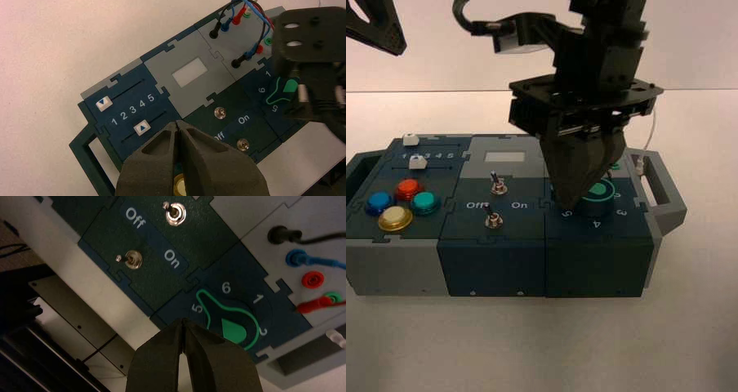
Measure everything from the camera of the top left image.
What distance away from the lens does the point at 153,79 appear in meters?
0.298

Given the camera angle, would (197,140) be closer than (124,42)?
Yes

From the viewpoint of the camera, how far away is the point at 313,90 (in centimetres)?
13.6

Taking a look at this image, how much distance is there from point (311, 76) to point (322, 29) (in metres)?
0.033

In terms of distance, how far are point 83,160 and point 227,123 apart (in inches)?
8.00

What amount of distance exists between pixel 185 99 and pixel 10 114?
304 millimetres

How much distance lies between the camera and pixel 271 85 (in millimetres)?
306

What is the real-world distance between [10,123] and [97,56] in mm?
189

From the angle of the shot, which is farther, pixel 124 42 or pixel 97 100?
pixel 124 42

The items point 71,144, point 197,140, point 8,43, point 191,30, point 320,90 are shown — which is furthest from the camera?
point 8,43

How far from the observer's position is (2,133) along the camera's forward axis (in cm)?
33.8

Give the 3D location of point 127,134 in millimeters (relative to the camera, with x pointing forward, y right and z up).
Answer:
(279, -62, -49)

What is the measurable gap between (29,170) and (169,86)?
10.74 inches

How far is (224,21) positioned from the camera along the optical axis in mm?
326

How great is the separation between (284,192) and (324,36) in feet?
1.077

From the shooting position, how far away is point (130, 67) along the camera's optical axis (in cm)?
29.8

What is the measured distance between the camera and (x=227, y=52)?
0.318 meters

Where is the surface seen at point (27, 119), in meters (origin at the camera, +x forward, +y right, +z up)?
(0.347, -0.253, -0.037)

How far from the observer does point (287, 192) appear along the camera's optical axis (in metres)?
0.376

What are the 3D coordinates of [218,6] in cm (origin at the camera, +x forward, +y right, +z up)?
(42.8, 9.3, 18.9)

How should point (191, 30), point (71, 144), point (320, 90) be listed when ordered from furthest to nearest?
point (191, 30) → point (71, 144) → point (320, 90)

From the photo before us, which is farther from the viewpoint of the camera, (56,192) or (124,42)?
(124,42)

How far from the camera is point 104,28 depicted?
39.3 centimetres
